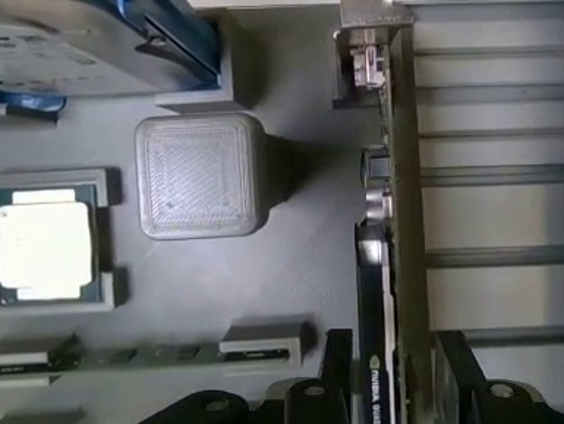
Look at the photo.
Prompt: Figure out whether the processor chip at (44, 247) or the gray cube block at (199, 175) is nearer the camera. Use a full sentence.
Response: Of the gray cube block at (199, 175) and the processor chip at (44, 247), nearest the camera position is the gray cube block.

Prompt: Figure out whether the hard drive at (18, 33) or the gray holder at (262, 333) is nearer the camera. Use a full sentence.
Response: Of the gray holder at (262, 333) and the hard drive at (18, 33), nearest the camera position is the hard drive.

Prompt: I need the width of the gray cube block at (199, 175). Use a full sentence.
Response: Side to side, the width of the gray cube block at (199, 175) is about 3.0 centimetres.

